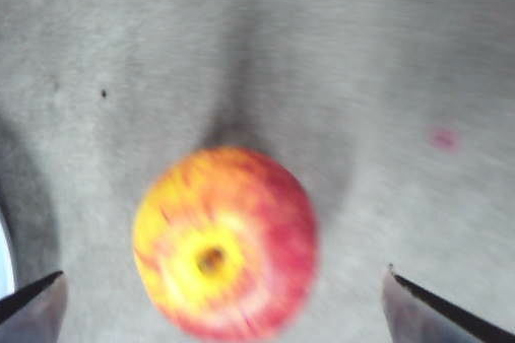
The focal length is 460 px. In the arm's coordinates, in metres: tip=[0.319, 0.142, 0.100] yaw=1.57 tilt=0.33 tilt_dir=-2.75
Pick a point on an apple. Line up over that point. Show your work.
Apple: at (226, 231)
Going straight down, the gripper lands at: (239, 263)
Gap right in the image ~ -0.005 m
Gap up in the image ~ 0.012 m
Image right, in the arm's axes = (cos(yaw), sin(yaw)) = (cos(1.57), sin(1.57)) = (0.001, 1.000)
Image up, in the arm's axes = (-sin(yaw), cos(yaw)) = (-1.000, 0.001)
Move = gap right * image right + gap up * image up = -0.005 * (0.001, 1.000) + 0.012 * (-1.000, 0.001) = (-0.012, -0.005) m
Target = tip + move = (0.319, 0.142) + (-0.012, -0.005) = (0.307, 0.137) m
Distance to move = sqrt((-0.012)**2 + (-0.005)**2) = 0.013 m
Lined up already (within 0.02 m)? 0.013 < 0.02, so yes
